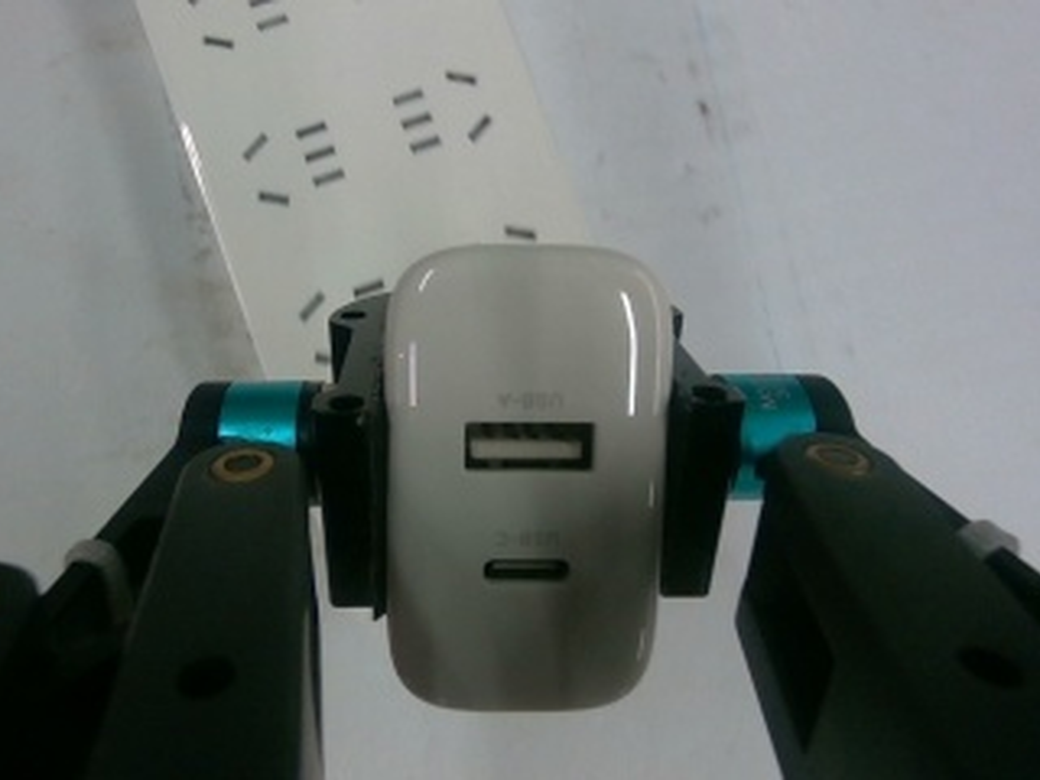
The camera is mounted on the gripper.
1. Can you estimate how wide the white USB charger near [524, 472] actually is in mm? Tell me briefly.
Just about 35 millimetres.
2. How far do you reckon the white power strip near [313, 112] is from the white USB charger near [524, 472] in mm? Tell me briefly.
It's about 123 millimetres.
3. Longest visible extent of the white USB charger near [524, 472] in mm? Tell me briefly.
Around 62 millimetres long.
